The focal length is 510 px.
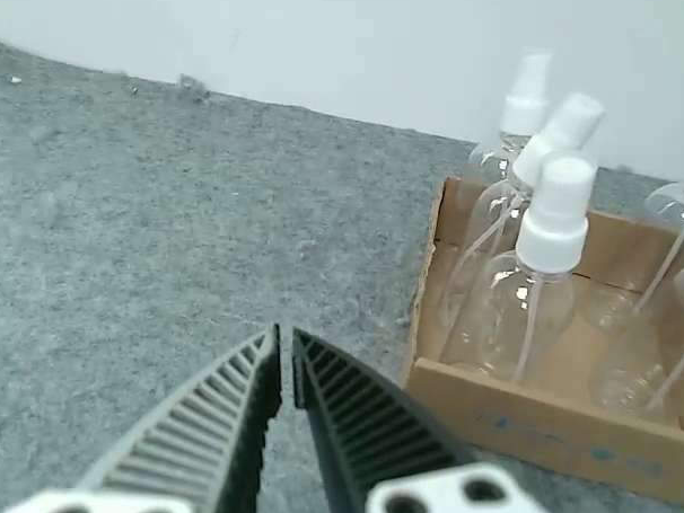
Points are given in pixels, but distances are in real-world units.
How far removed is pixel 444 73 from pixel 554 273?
30.4 cm

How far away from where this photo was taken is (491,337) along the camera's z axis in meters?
0.220

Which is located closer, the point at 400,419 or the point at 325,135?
the point at 400,419

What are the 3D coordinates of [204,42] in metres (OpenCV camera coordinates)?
(-0.123, -0.193, 0.456)

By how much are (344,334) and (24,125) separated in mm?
318

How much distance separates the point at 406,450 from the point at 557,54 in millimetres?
422

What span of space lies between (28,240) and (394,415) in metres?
0.302

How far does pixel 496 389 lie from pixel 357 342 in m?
0.093

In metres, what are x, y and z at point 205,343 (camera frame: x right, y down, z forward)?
(-0.074, 0.047, 0.275)

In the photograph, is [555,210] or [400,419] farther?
[555,210]

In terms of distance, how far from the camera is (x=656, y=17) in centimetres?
39.1

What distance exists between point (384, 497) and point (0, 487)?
21.2 centimetres

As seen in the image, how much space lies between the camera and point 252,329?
0.286 metres

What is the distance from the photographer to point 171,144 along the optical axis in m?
0.412

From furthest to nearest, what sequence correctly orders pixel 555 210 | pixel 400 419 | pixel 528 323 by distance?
pixel 528 323 → pixel 555 210 → pixel 400 419

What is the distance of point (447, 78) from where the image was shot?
44.7cm

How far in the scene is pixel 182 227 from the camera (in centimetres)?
34.2

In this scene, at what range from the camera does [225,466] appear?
8.3 centimetres

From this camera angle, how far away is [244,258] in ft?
1.070

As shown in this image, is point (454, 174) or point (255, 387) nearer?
point (255, 387)

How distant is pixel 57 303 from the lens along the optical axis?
282 mm

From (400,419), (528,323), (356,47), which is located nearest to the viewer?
(400,419)

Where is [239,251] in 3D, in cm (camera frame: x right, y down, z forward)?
(-6.7, -0.3, 33.0)
